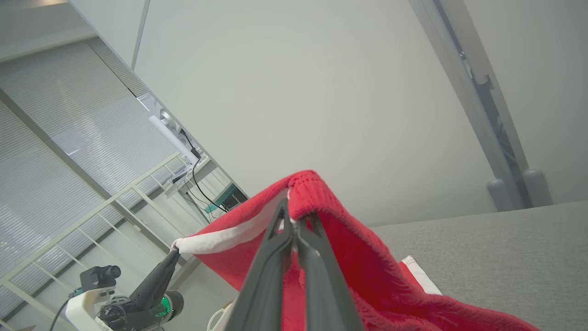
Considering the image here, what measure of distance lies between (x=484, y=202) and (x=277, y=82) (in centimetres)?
66.9

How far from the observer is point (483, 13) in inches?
15.43

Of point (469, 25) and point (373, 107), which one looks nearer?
point (469, 25)

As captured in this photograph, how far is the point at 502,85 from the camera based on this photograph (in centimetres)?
43.9

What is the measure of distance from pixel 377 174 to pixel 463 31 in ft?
1.34

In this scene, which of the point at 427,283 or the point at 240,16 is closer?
the point at 427,283

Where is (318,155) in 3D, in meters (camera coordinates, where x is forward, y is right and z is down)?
(0.778, 0.092, -0.030)

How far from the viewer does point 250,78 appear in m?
0.73

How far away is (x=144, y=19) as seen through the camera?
782 mm

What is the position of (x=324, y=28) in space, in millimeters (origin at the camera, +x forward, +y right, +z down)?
(544, 80, -328)

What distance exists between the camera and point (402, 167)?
652 millimetres

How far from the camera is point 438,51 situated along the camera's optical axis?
0.46 m

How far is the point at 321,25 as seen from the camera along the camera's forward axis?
0.54 meters

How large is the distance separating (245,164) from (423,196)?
69.3 centimetres

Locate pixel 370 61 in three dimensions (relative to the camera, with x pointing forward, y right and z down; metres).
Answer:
(0.540, 0.188, -0.245)

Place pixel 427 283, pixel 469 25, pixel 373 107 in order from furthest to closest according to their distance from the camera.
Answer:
pixel 373 107 → pixel 469 25 → pixel 427 283

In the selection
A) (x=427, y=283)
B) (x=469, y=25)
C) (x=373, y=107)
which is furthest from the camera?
(x=373, y=107)

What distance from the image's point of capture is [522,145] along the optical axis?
481 millimetres

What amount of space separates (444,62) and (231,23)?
1.815ft

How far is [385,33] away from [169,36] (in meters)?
0.70

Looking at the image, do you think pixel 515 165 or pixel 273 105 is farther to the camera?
pixel 273 105

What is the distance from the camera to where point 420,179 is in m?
0.65

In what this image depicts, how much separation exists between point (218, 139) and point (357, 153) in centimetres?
60.0
